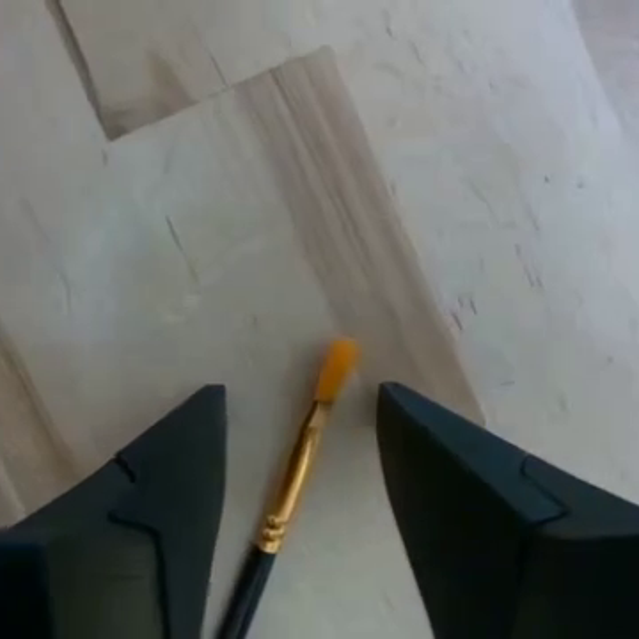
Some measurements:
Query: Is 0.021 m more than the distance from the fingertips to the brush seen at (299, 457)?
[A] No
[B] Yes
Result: B
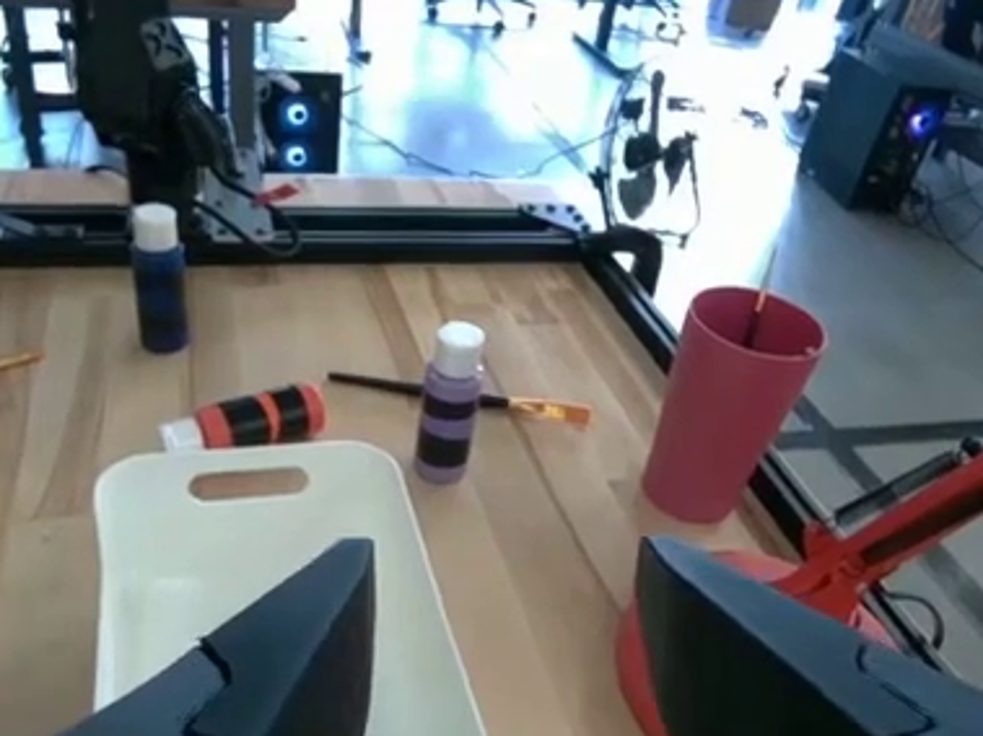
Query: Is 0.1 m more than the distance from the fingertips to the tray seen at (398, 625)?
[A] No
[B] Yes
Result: A
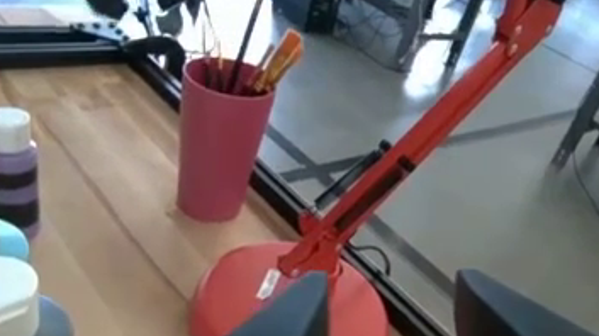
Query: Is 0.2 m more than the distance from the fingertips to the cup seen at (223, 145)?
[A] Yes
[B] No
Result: B
